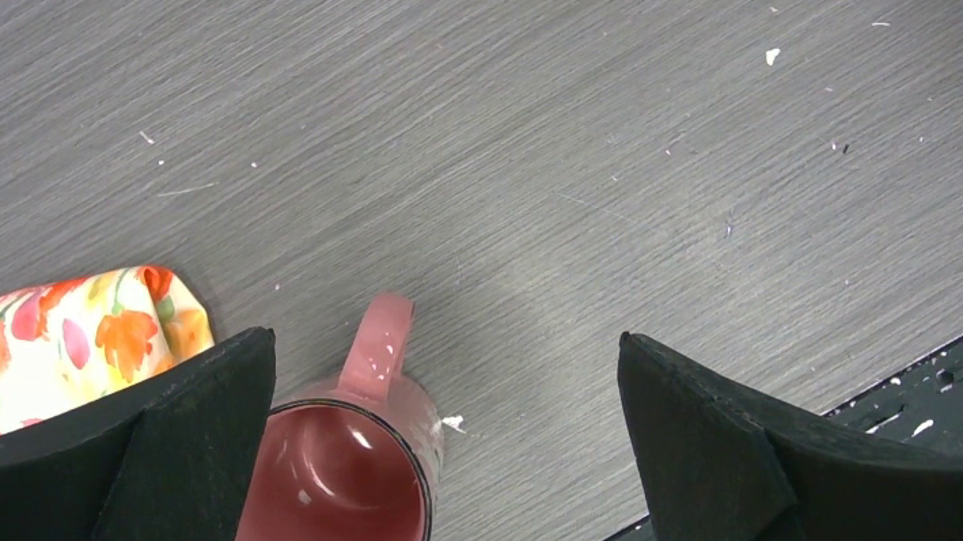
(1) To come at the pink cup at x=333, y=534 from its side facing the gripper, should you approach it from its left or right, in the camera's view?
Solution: right
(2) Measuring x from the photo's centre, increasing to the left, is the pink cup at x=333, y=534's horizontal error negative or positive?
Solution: positive
